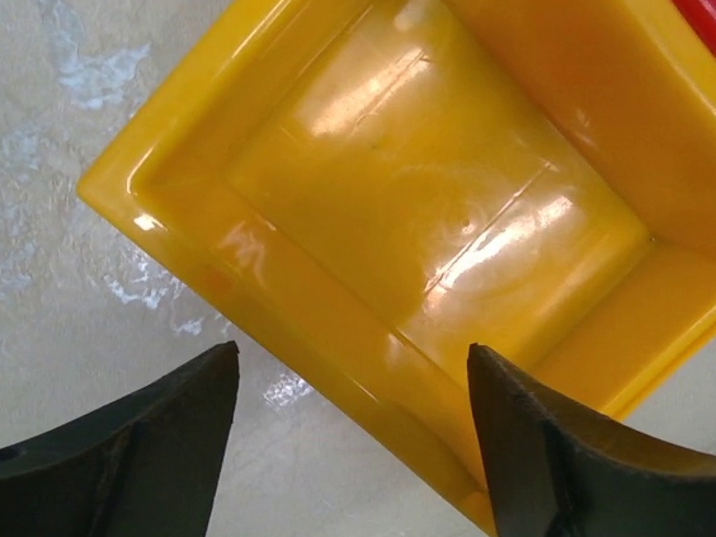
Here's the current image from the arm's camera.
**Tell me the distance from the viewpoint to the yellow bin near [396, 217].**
188 mm

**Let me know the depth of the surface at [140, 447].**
86 mm

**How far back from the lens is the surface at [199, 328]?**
196 mm

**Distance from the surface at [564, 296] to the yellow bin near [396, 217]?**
76 mm

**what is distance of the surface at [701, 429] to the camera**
216 mm

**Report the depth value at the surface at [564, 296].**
198 mm

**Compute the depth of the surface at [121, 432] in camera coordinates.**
80 mm

